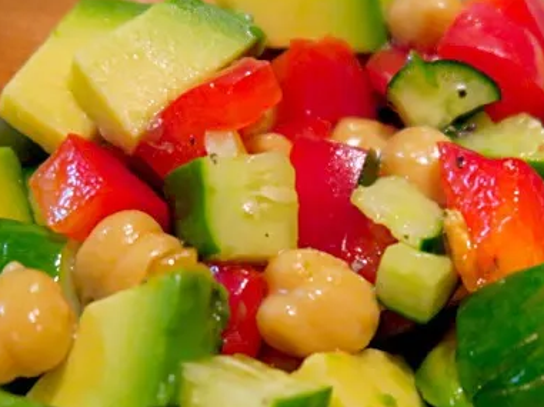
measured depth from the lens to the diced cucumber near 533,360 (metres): 0.15
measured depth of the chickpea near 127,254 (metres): 0.16
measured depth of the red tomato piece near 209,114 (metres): 0.17
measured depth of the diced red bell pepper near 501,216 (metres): 0.16
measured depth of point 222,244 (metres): 0.16
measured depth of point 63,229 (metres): 0.17
